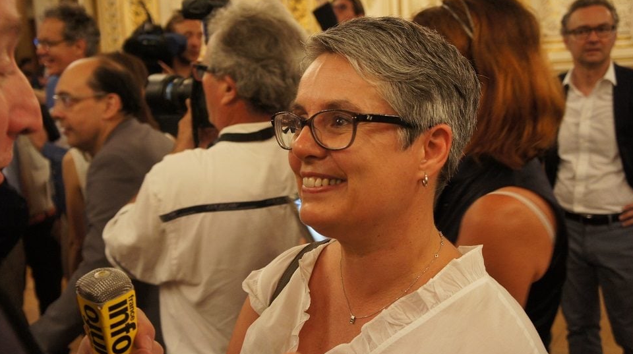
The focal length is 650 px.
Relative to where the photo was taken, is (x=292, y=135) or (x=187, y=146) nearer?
(x=292, y=135)

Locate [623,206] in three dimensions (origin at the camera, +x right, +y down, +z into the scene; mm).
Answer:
(1437, 136, 3041)

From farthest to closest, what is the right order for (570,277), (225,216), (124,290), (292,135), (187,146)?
(570,277) > (187,146) > (225,216) > (292,135) > (124,290)

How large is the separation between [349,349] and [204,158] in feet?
2.80

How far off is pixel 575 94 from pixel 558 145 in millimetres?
266

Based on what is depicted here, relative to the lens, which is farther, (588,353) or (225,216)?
(588,353)

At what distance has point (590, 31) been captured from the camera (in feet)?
10.7

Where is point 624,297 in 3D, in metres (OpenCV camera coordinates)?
(1.39, 0.54, 2.92)

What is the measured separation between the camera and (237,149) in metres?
1.85

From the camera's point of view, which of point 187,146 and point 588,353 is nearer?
point 187,146

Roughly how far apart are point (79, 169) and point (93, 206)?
0.50m

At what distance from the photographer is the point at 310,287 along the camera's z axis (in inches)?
52.1

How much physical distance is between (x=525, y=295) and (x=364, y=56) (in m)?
0.70

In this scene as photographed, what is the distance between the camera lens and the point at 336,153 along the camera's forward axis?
112 cm

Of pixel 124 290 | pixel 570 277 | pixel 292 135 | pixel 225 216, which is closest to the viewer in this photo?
pixel 124 290

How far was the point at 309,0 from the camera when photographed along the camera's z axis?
25.8 feet

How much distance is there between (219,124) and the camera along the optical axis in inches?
77.6

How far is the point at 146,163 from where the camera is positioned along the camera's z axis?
8.03 feet

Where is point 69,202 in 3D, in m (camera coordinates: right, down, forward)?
(-1.06, 0.11, 2.78)

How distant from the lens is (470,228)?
1.47 m

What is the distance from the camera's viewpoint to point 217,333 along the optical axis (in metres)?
1.81

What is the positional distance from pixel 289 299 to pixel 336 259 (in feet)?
0.42

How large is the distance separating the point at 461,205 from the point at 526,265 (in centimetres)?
22
